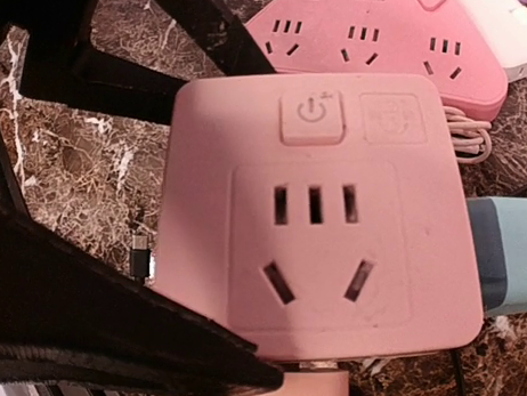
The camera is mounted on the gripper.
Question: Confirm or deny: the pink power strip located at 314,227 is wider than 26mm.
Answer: Yes.

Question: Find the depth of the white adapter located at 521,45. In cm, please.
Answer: 18.0cm, roughly.

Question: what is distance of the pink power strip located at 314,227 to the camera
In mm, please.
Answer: Around 68mm.

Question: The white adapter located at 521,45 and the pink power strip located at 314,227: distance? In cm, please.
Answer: Close to 19.5cm.

